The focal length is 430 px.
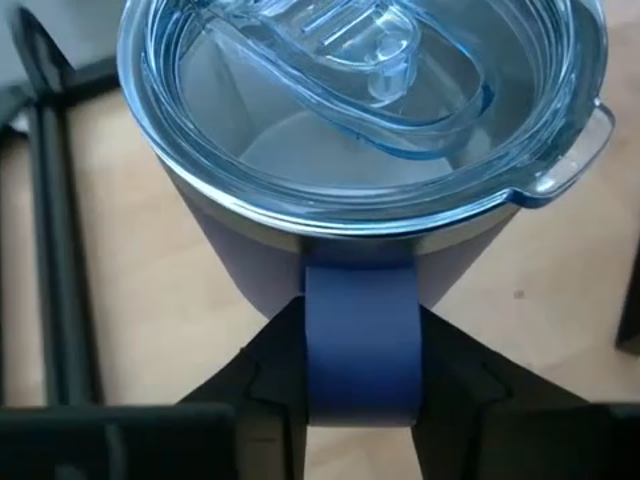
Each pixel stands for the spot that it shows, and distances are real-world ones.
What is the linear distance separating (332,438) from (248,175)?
167mm

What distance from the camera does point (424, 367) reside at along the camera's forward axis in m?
0.079

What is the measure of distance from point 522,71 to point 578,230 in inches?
7.13

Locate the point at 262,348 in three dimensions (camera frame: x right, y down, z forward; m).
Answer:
(-0.010, 0.019, 0.076)

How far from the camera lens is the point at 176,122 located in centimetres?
8.7

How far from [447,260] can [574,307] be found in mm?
175

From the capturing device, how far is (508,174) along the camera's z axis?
7.8cm

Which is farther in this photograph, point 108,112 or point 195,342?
point 108,112

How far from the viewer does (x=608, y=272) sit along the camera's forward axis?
235 millimetres

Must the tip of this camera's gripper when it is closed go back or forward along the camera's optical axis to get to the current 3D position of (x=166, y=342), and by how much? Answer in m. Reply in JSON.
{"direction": "forward", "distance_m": 0.123}

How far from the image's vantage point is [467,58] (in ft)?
0.353

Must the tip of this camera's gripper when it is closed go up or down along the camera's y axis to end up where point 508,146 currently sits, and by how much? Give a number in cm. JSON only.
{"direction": "up", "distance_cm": 3.8}

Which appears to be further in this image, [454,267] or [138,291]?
[138,291]

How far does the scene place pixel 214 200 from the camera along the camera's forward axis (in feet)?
0.262

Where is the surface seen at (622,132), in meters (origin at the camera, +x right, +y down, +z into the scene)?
(0.192, -0.068, 0.275)

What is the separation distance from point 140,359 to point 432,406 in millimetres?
194

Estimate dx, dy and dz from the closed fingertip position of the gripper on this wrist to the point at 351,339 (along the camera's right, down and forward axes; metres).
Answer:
(-0.003, -0.002, -0.031)

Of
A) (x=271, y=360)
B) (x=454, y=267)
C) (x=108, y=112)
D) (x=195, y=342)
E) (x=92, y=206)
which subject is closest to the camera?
(x=271, y=360)

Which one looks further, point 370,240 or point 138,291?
point 138,291

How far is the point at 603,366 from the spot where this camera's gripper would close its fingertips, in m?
0.175

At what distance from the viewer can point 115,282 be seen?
25.1cm

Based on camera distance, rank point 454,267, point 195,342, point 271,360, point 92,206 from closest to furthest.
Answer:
point 271,360, point 454,267, point 195,342, point 92,206

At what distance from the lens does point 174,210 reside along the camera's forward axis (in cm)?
27.0

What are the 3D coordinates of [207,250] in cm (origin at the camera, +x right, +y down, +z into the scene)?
(-6.7, 0.6, 25.6)

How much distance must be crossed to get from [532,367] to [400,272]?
0.170 m

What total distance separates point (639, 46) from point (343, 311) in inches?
13.75

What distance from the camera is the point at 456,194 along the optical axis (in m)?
0.077
